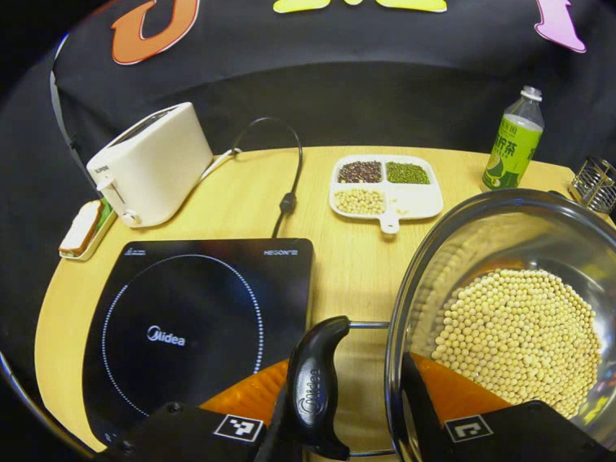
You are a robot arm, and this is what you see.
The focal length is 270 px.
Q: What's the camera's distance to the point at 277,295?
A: ~8.3 in
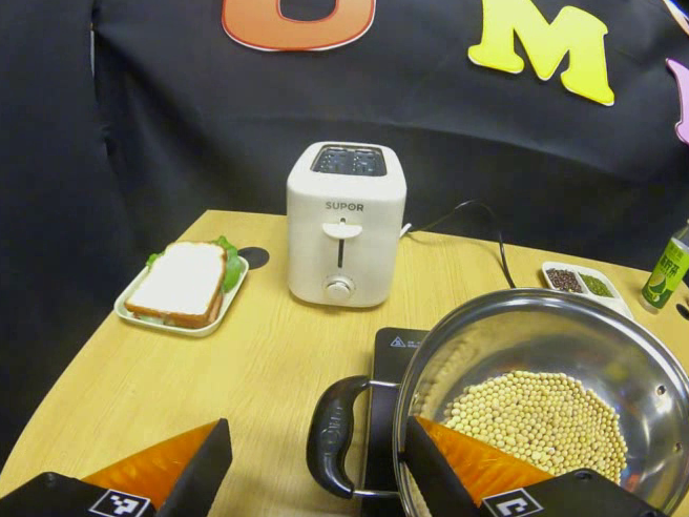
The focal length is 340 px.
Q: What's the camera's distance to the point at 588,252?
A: ~25.5 in
